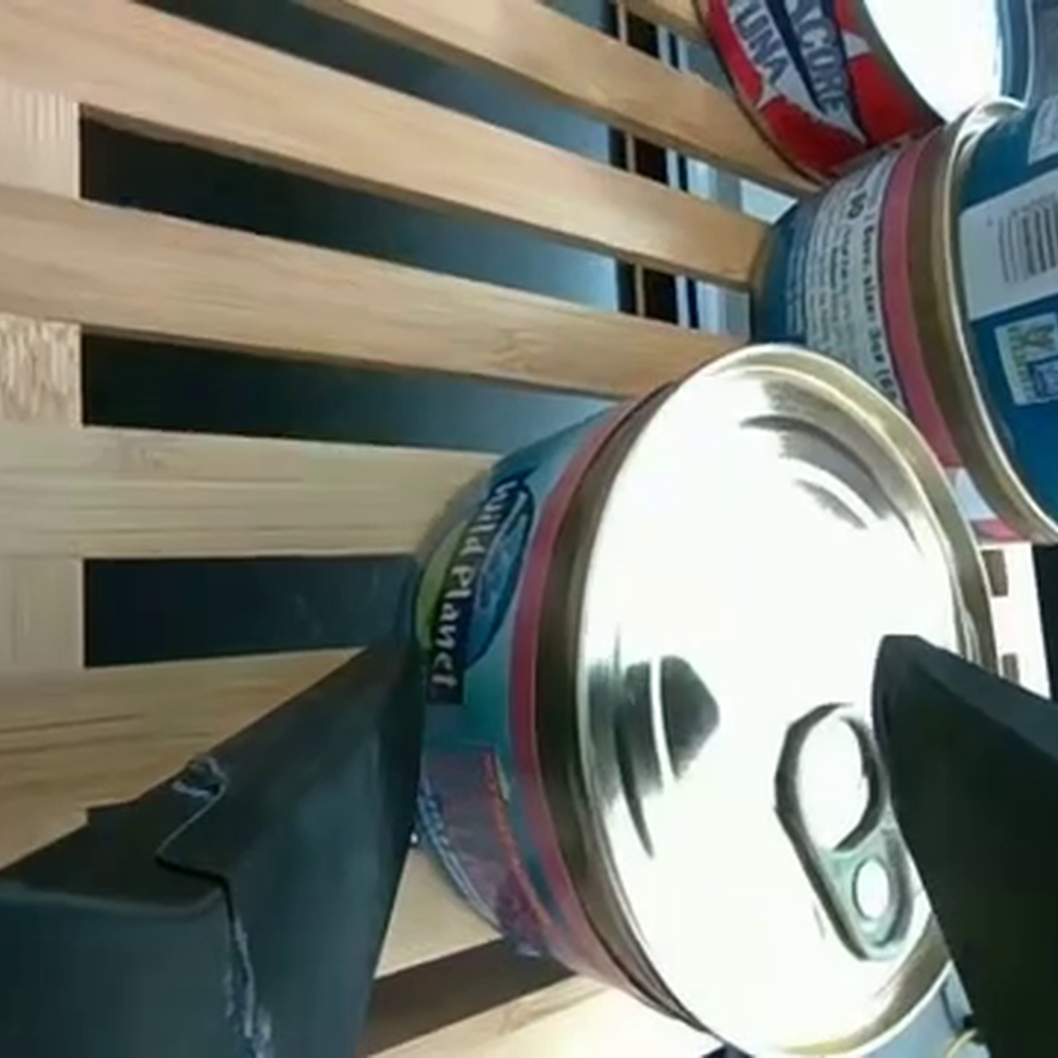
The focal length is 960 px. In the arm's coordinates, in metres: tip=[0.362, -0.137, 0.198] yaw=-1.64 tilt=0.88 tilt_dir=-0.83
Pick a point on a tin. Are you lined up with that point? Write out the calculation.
Tin: pixel (671, 692)
Going straight down, the gripper lands at: (674, 684)
Gap right in the picture ≈ -0.001 m
Gap up in the picture ≈ -0.001 m
Picture right, in the arm's axes = (cos(yaw), sin(yaw)) = (cos(-1.64), sin(-1.64)) = (-0.069, -0.998)
Picture up, in the arm's axes = (-sin(yaw), cos(yaw)) = (0.998, -0.069)
Move = gap right × picture right + gap up × picture up = -0.001 × (-0.069, -0.998) + (-0.001) × (0.998, -0.069) = (-0.001, 0.001) m
New position = tip + move = (0.362, -0.137) + (-0.001, 0.001) = (0.361, -0.136) m
Distance to move = √((-0.001)² + 0.001²) = 0.001 m
Lined up (within 0.02 m)? 0.001 < 0.02, so yes
